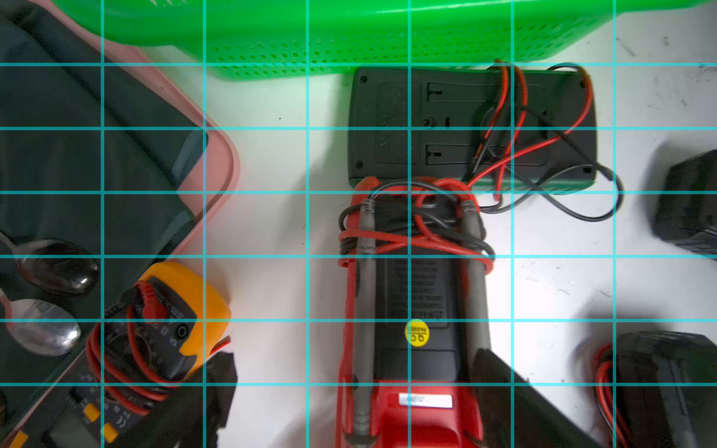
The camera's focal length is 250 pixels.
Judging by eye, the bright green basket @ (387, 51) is 171 mm from the camera.
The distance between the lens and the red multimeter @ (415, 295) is 123 mm.
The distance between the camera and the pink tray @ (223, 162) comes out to 201 mm.
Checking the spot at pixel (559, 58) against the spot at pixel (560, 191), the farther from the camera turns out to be the spot at pixel (559, 58).
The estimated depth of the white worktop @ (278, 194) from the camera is 204 mm.
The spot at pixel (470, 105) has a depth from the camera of 176 mm.
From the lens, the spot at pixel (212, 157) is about 202 mm away.
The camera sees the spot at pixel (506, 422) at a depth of 77 mm.
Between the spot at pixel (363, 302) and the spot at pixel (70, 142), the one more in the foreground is the spot at pixel (363, 302).
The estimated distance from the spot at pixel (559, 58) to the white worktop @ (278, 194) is 256 mm.
